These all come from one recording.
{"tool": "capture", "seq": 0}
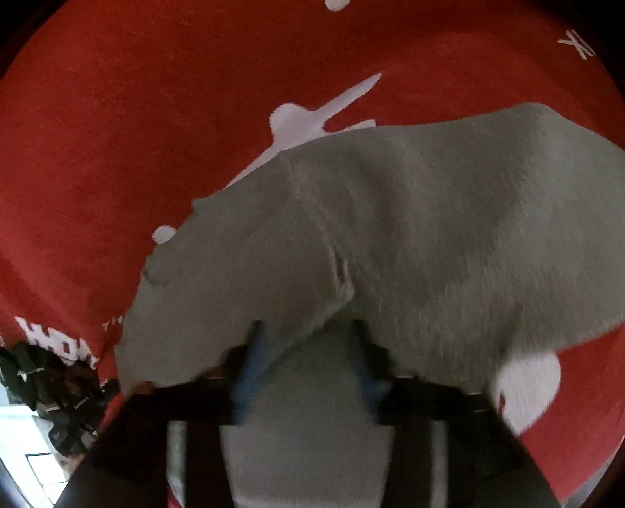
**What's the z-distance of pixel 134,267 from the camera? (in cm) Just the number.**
26.1

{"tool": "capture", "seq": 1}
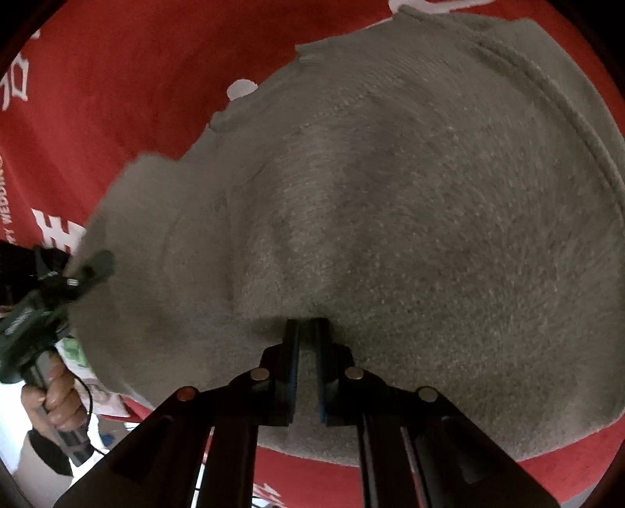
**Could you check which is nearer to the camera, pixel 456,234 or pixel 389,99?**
pixel 456,234

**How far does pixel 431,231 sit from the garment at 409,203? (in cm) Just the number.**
1.8

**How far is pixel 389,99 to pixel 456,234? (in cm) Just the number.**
9.4

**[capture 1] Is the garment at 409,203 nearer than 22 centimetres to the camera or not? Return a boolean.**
True

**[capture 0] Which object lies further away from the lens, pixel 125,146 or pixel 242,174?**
pixel 242,174

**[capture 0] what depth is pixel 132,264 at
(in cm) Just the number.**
25.5

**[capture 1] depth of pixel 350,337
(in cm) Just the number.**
11.4

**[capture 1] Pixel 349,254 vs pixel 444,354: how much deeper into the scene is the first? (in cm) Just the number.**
2.5

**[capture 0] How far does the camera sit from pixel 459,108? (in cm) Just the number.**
12.3

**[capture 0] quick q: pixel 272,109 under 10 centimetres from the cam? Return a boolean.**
False

